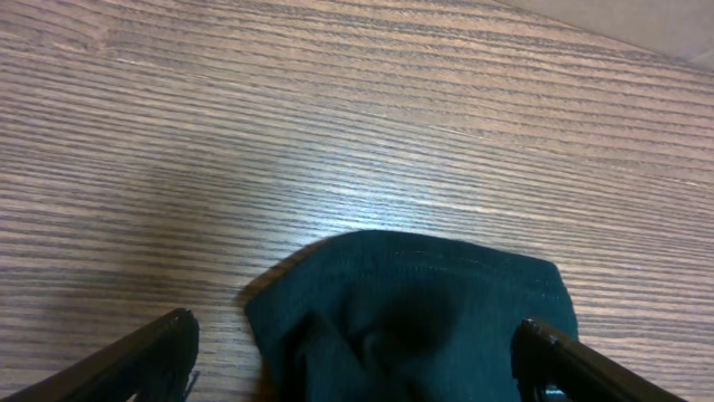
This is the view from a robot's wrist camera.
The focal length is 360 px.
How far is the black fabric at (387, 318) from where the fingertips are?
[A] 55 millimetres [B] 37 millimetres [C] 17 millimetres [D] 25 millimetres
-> A
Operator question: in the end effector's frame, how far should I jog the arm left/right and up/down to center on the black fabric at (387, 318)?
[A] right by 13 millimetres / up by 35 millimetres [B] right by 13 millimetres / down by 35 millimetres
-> B
